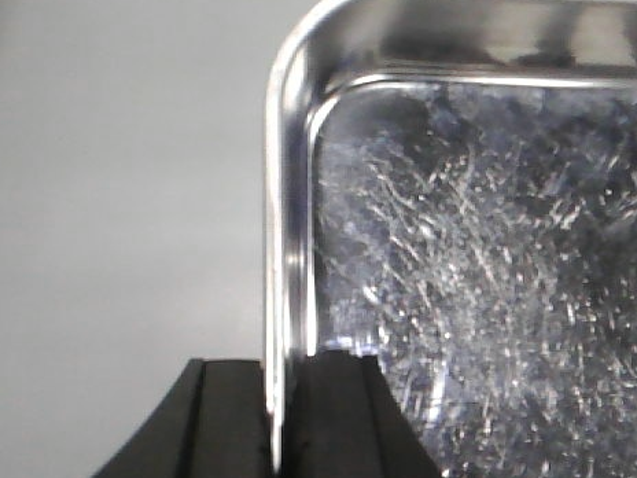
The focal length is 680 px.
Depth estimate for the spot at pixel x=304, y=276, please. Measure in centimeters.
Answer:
Approximately 15.5cm
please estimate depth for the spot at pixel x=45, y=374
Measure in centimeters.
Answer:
Approximately 120.4cm
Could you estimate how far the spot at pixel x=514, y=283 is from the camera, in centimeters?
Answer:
Approximately 15.6cm
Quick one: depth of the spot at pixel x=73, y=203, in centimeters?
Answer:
Approximately 140.0cm
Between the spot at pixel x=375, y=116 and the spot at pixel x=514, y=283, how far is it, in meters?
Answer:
Approximately 0.049m
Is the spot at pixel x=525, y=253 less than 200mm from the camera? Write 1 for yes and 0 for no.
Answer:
1
